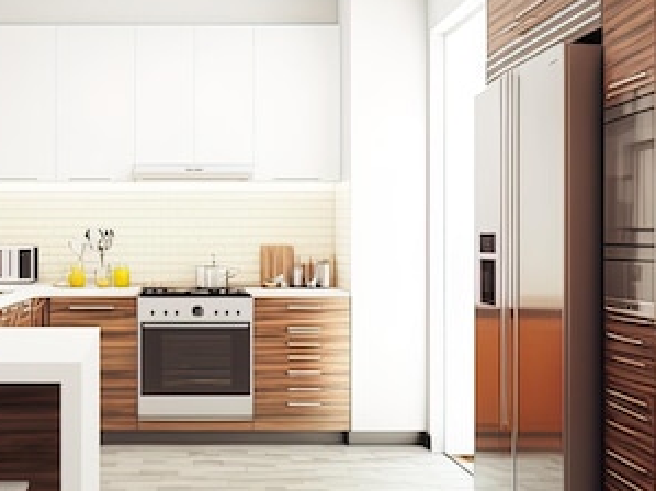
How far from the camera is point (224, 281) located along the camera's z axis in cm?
694

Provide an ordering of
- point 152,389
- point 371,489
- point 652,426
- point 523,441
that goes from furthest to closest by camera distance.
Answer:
point 152,389 → point 371,489 → point 523,441 → point 652,426

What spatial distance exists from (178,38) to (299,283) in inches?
69.0

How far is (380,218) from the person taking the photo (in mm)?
6504

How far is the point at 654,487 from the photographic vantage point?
10.2ft

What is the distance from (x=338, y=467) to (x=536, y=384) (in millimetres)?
2368

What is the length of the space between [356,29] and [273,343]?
76.7 inches

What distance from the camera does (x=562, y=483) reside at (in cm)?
354

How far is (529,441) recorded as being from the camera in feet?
12.5

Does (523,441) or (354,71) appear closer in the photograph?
(523,441)

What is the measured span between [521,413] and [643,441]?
2.40 feet

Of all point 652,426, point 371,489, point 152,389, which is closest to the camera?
point 652,426

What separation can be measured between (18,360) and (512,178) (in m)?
1.99

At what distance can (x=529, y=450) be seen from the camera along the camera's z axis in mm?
3817

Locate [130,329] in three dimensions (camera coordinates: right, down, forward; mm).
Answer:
(-1183, 506, 6382)

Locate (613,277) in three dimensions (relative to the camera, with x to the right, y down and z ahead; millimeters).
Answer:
(886, 98, 3459)

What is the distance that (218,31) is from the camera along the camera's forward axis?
6.71 meters

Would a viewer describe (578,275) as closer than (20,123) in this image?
Yes

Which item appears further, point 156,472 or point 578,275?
point 156,472

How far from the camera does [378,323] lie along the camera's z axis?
6.52m

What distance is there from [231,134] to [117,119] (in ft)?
2.38

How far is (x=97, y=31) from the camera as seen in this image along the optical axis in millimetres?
6621

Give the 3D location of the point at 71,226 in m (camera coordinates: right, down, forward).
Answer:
(-1.70, -0.12, 7.02)
